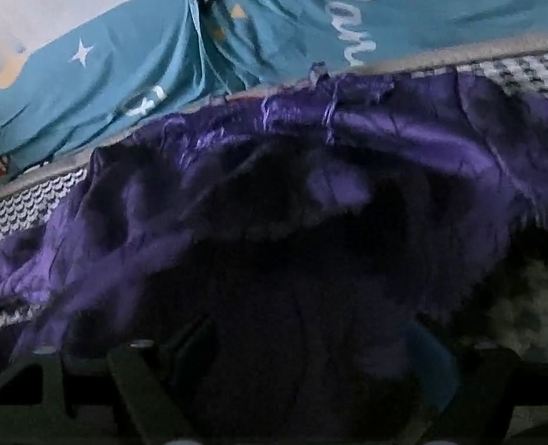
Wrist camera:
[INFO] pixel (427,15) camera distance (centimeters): 42.1
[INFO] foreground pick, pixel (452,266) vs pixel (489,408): pixel (489,408)
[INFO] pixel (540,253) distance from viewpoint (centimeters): 22.0
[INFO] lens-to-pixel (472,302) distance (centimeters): 21.4
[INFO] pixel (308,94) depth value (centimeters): 38.8
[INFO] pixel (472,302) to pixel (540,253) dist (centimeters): 5.4
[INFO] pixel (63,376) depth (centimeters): 7.7
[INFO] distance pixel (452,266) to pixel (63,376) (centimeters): 19.1
